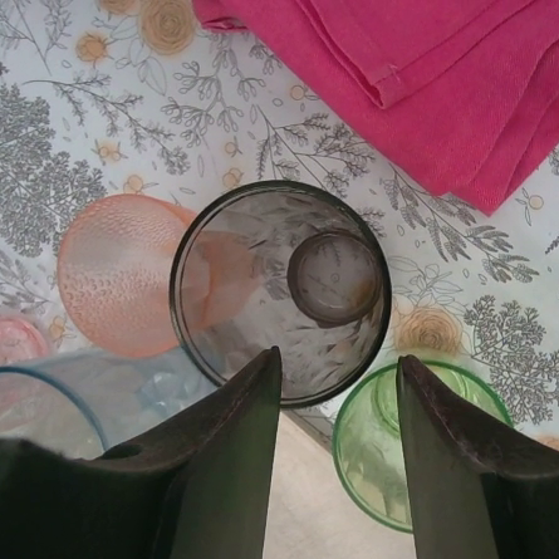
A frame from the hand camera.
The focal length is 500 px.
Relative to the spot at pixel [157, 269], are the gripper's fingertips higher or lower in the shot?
lower
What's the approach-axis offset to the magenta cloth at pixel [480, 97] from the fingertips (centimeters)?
approximately 17.4 centimeters
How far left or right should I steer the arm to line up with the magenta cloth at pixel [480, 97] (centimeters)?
7.5 centimeters to the right
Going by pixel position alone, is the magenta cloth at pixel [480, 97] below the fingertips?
no
